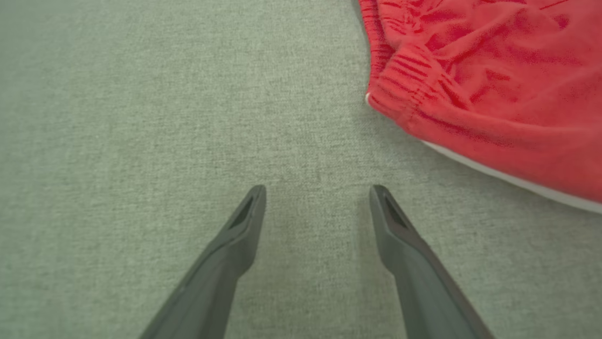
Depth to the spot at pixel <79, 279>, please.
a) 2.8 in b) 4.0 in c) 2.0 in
b) 4.0 in
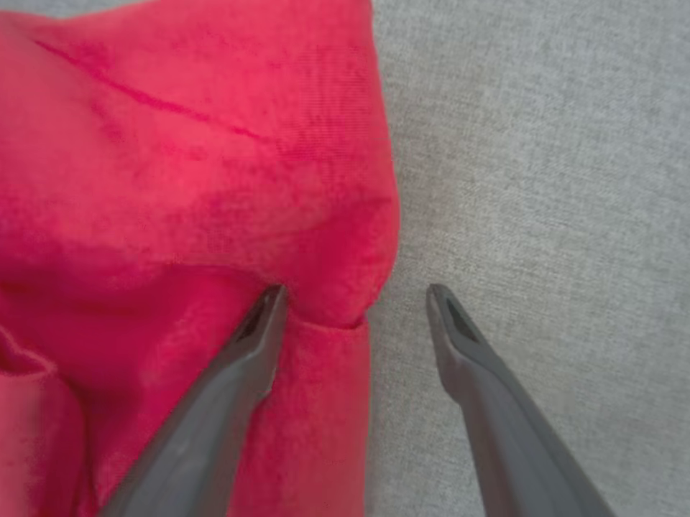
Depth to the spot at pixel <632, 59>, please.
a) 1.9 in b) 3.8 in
b) 3.8 in
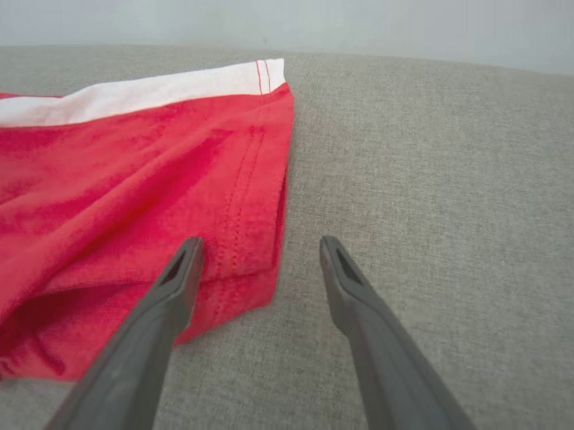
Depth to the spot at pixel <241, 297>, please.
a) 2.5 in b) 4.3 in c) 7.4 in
b) 4.3 in
